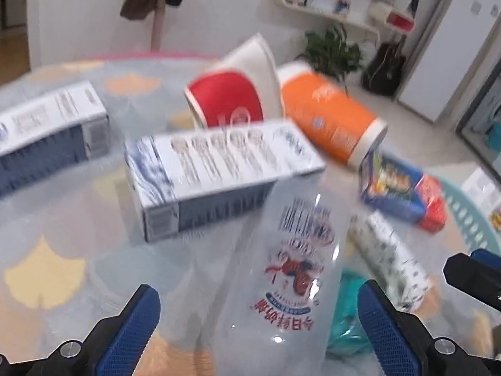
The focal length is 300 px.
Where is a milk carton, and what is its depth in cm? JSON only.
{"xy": [211, 174], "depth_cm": 17.2}
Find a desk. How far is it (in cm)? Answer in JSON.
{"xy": [15, 325], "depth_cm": 11.4}
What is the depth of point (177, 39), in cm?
146.9
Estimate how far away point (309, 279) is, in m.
0.134
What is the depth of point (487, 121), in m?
2.803
